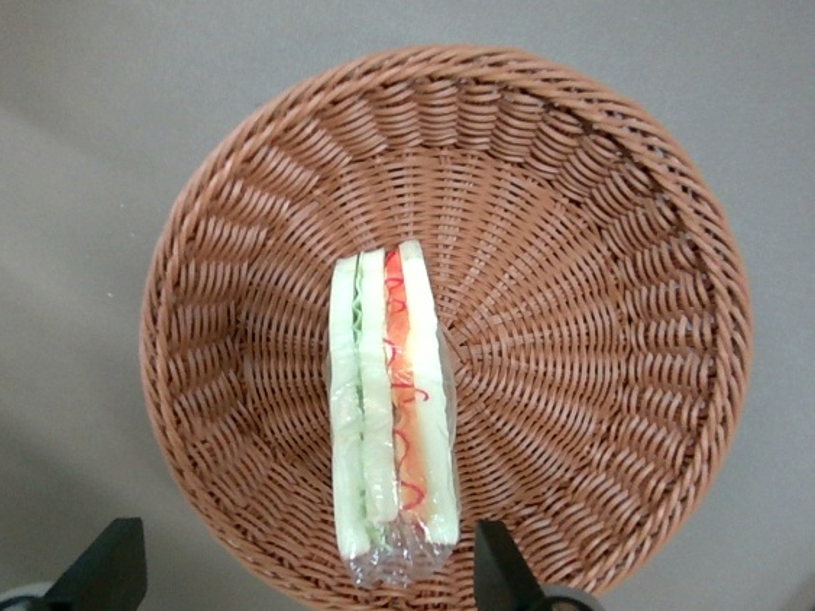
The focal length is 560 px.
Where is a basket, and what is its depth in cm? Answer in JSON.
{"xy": [584, 256], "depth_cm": 29.7}
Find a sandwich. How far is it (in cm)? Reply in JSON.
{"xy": [388, 414], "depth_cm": 23.4}
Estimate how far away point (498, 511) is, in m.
0.329
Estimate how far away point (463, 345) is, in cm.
31.2
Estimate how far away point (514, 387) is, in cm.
31.4
